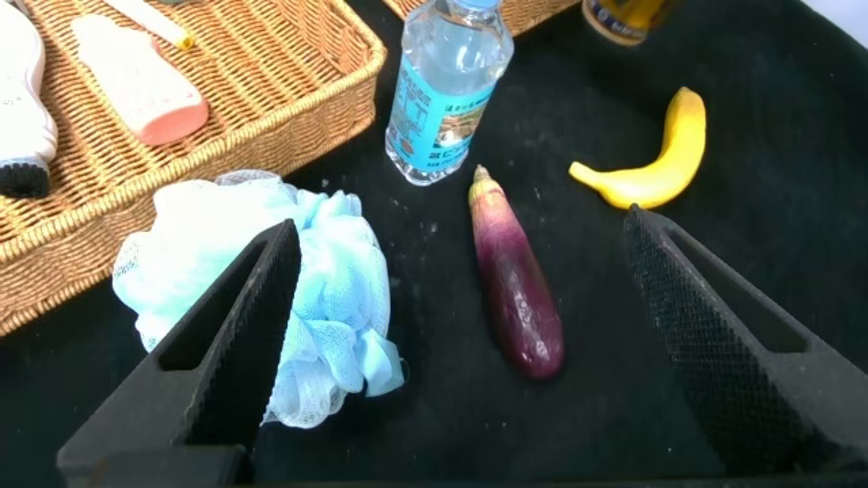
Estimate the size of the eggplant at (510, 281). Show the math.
True size ≈ 15.9 cm
Endpoints: (473, 176), (545, 377)
Size in the image = √((545 − 473)² + (377 − 176)²) = 214 px
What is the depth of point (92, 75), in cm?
32.9
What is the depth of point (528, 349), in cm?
28.1
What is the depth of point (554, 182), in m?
0.382
